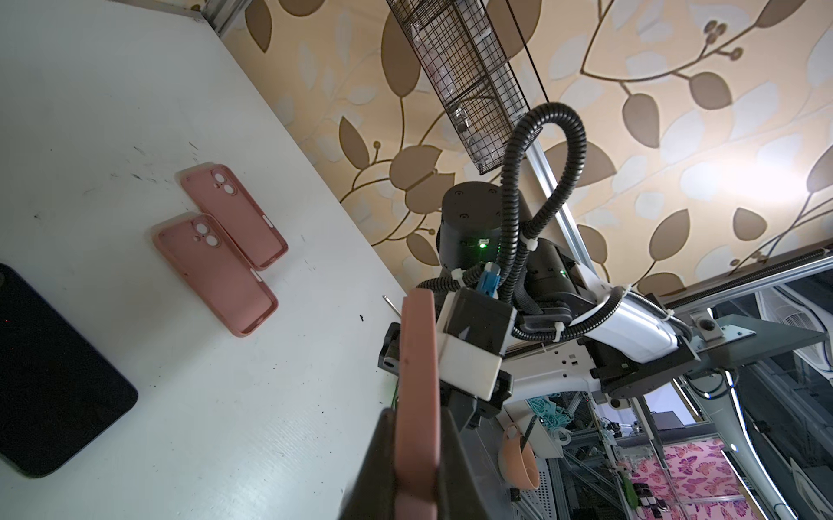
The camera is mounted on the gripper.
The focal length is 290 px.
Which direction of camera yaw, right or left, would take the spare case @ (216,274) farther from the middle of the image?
Right
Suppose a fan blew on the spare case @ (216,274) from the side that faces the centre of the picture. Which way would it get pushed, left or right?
Left
